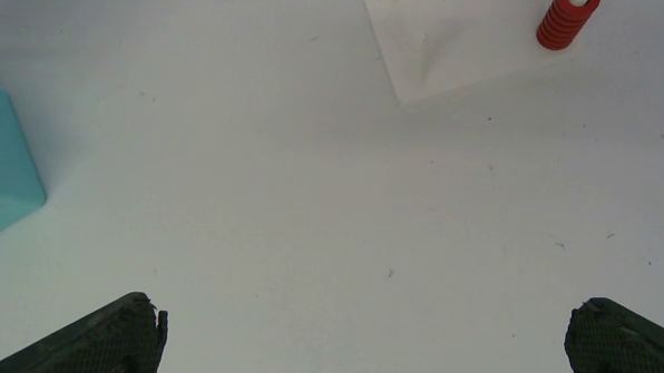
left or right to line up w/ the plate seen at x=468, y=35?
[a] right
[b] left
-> [a]
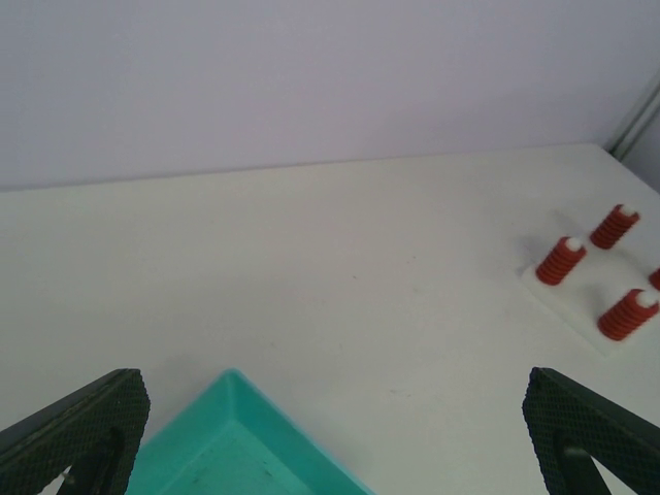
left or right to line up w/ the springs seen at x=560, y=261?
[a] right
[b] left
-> [a]
